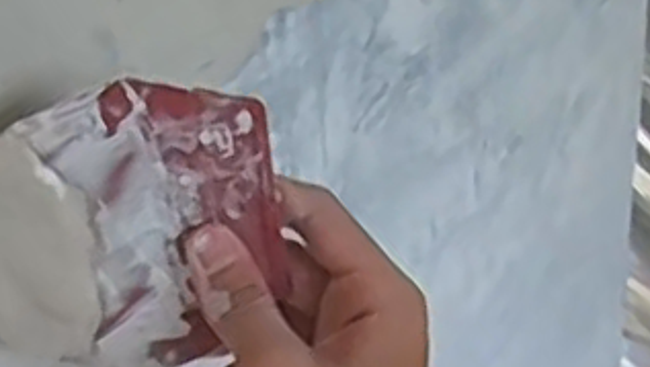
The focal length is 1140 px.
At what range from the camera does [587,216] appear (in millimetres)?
794

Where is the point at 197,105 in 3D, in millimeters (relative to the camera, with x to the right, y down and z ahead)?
(-39, -24, 354)

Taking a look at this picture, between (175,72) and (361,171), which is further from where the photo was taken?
(361,171)

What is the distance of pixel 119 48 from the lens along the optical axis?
403 mm

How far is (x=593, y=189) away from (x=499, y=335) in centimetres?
13.1

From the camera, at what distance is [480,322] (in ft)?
2.34

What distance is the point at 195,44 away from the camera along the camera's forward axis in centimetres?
43.4

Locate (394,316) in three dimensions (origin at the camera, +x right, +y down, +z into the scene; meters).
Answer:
(0.022, 0.042, 0.362)

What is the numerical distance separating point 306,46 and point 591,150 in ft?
1.12

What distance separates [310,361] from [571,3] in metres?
0.39

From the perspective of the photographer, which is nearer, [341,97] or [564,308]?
[341,97]

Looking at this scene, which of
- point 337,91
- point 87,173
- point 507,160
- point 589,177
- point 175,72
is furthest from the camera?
point 589,177

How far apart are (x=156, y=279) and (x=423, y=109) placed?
0.24 meters

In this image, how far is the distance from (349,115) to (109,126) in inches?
7.67

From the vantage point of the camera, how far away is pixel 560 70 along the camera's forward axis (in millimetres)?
692

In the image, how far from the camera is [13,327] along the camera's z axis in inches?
14.61

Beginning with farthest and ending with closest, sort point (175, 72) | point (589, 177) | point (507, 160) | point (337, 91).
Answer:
point (589, 177) > point (507, 160) > point (337, 91) > point (175, 72)

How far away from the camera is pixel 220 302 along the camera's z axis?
36.2 cm

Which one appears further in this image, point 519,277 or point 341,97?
point 519,277

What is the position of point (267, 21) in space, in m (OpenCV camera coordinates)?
(-0.023, -0.066, 0.466)

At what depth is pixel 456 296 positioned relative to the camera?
66.8 centimetres

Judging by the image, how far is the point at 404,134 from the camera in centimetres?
57.3

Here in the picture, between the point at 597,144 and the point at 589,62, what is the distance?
0.233 feet
